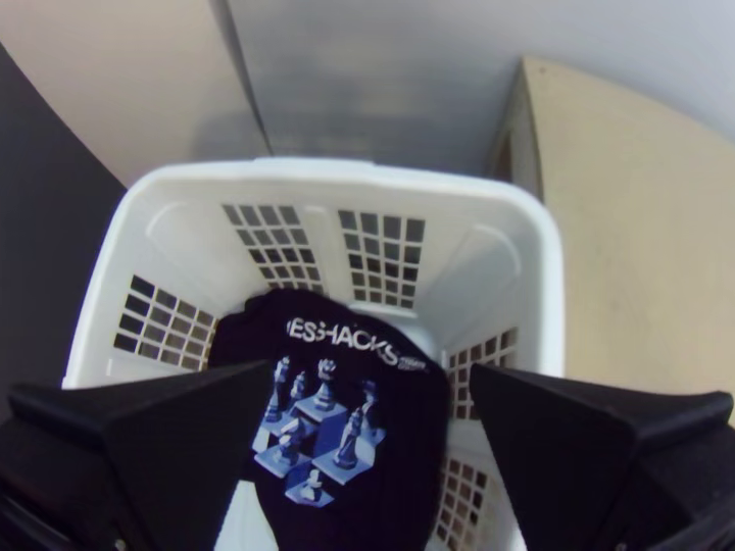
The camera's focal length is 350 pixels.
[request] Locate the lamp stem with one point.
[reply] No lamp stem in view
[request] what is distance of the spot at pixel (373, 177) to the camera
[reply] 10.6 in
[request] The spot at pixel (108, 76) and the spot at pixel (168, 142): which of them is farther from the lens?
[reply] The spot at pixel (168, 142)
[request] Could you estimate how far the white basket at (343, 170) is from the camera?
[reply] 10.7 in
